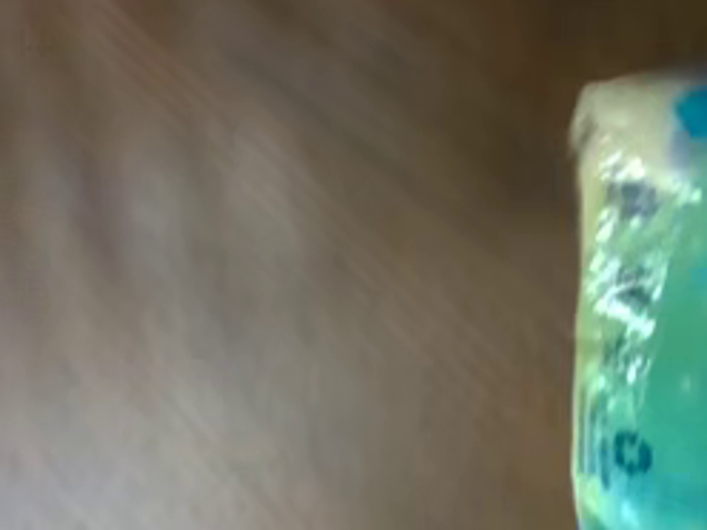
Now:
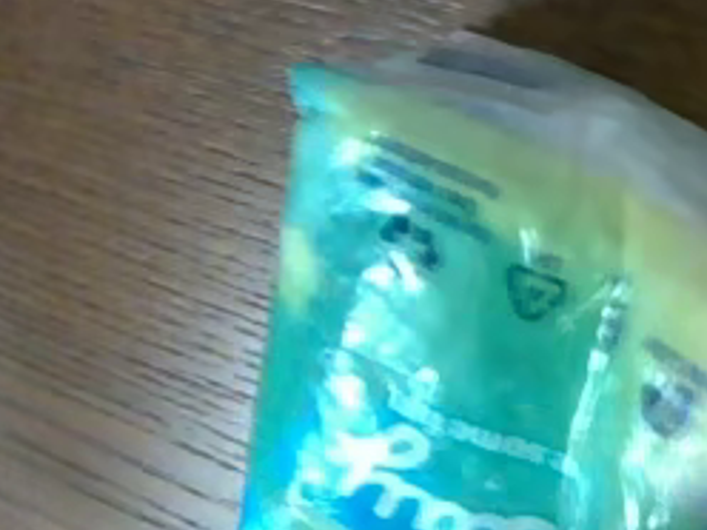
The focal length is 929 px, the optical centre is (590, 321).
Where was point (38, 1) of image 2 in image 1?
out of view
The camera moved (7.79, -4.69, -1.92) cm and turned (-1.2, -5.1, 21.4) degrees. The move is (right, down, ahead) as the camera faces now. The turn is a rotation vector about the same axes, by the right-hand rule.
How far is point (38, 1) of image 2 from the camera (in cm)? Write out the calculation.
Same point in image 1: out of view, so can't triangulate
Estimated depth ≈ 11.1 cm
